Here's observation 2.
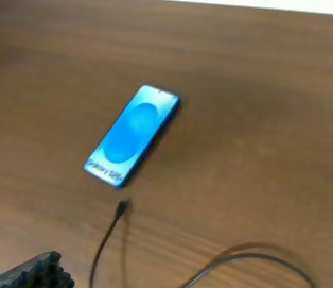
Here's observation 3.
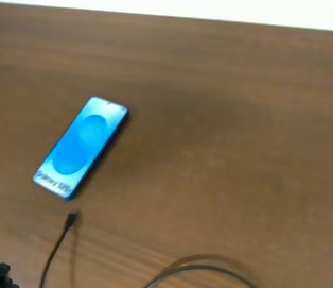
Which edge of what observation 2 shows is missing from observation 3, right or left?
Left.
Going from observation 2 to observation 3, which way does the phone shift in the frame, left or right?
Left.
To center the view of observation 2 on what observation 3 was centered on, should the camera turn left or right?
Right.
